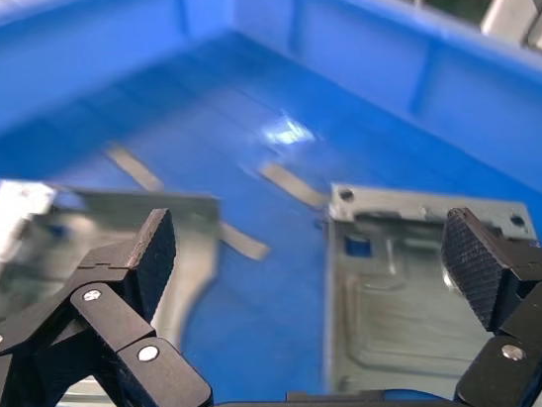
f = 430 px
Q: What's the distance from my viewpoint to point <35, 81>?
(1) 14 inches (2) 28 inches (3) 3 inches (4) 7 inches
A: (1)
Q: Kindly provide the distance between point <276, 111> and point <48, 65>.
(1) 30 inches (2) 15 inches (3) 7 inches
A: (3)
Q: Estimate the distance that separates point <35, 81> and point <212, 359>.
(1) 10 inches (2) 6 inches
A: (1)
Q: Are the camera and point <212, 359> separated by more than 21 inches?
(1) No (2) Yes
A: (1)
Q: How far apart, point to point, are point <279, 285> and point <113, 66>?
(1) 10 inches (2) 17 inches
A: (1)
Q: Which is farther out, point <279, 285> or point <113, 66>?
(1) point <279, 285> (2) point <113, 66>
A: (2)
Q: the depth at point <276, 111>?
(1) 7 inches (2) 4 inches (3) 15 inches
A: (3)
